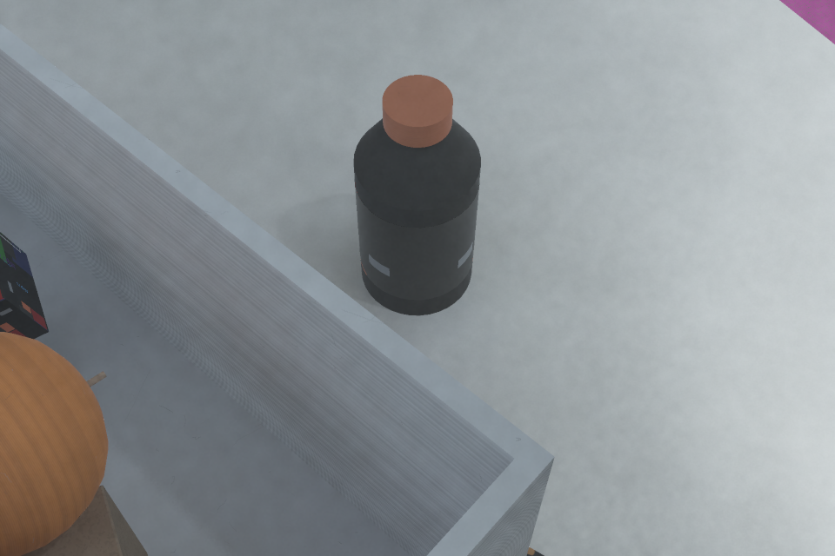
* **the bottle at (x=417, y=200) distance to camera:** 44.7 cm
* **range point (x=112, y=401) to the bottle at (x=417, y=200):** 17.8 cm
* **point (x=391, y=552) depth from viewpoint:** 44.9 cm
* **camera range to point (x=147, y=215):** 39.2 cm
* **depth of point (x=366, y=491):** 43.0 cm
* **real distance point (x=537, y=415) to point (x=585, y=34):** 26.6 cm
* **depth of point (x=112, y=401):** 48.9 cm
